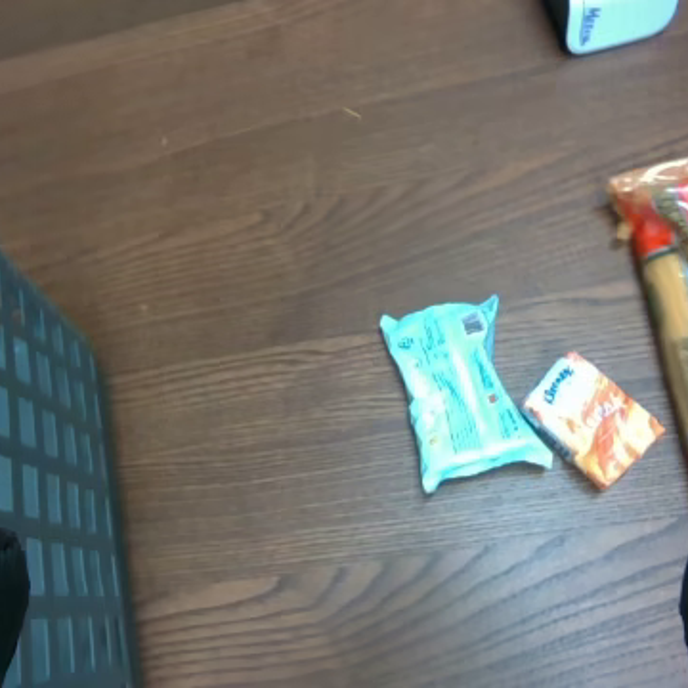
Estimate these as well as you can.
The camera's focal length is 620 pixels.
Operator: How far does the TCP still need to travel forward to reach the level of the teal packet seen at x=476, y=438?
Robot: 25.5 cm in the pointing direction.
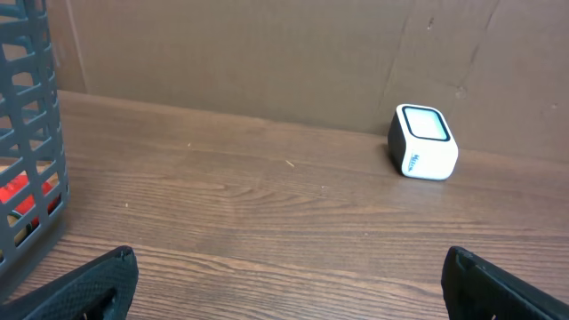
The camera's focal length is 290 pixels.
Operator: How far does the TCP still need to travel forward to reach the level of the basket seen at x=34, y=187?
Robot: 11.6 cm in the pointing direction.
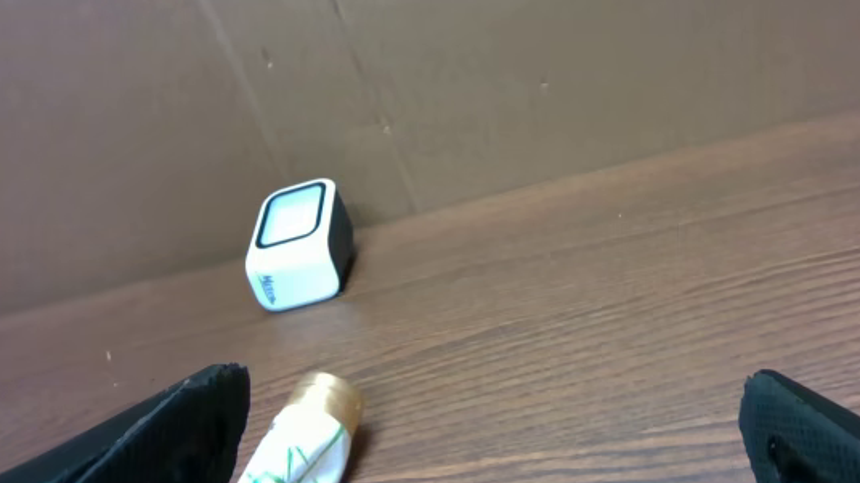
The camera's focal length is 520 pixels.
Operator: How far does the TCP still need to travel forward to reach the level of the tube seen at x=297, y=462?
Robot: 12.7 cm in the pointing direction.
